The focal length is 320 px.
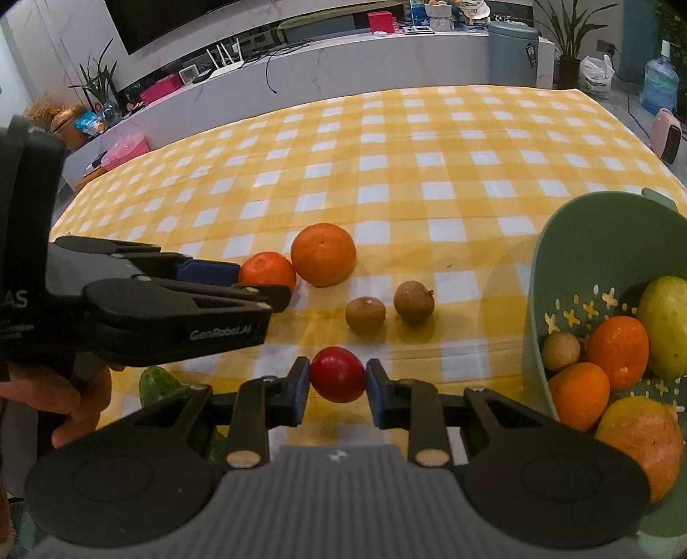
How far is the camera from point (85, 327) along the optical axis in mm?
92

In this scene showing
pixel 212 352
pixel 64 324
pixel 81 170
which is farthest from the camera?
pixel 81 170

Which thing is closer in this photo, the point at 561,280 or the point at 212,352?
the point at 212,352

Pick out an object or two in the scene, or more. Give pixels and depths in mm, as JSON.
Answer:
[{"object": "green bowl", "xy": [553, 275], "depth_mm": 166}, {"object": "red tomato", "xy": [338, 373], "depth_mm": 136}]

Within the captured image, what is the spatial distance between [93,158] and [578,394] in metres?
2.649

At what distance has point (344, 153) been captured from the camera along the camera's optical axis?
0.358 m

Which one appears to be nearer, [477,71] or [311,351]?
[311,351]

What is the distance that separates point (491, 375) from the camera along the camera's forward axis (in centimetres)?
17.8

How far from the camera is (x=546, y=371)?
0.163 metres

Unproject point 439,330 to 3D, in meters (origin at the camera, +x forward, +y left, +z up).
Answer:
(0.205, -0.066, -0.028)

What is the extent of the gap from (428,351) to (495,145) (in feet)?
0.877

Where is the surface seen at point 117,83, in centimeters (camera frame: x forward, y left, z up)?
(148.2, 153.7, 141.9)

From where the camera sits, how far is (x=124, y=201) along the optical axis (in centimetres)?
44.6

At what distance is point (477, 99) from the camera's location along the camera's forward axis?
15.68 inches

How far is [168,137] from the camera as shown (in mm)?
1650

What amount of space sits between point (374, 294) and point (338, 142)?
0.237 metres

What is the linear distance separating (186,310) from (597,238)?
0.776 ft

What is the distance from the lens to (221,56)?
1427 mm
